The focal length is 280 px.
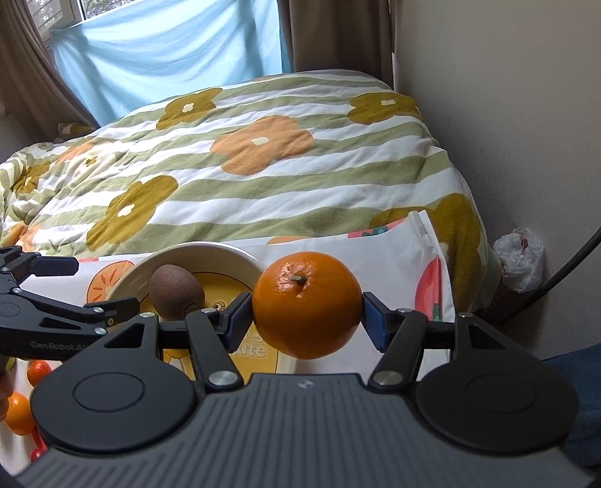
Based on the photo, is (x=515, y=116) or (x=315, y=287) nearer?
(x=315, y=287)

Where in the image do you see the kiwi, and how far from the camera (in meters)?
[175,291], 0.218 meters

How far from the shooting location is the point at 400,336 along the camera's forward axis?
0.256ft

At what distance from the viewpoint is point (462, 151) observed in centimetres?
79.4

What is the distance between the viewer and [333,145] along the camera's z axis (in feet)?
2.315

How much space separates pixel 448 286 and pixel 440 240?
0.954 feet

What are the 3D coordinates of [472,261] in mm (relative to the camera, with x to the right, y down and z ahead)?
(313, 58, 451)

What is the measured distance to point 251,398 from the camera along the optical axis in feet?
0.165

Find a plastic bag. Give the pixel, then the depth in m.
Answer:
[520, 263], 0.506 m

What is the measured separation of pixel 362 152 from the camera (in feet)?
2.158

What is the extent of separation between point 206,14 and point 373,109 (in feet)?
3.272

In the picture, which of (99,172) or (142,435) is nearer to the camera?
(142,435)

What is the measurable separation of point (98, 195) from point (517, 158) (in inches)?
47.86

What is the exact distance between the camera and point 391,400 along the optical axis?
0.049m

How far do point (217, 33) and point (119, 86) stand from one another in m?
0.628

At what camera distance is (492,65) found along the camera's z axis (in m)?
0.511

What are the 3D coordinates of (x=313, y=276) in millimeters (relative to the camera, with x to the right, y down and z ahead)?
(4, 20, 122)

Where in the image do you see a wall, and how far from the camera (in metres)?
(526, 113), 0.457 metres

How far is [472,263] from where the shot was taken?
45.0 centimetres

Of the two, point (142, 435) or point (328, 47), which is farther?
point (328, 47)

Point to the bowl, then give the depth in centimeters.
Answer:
[233, 255], 24.7 centimeters
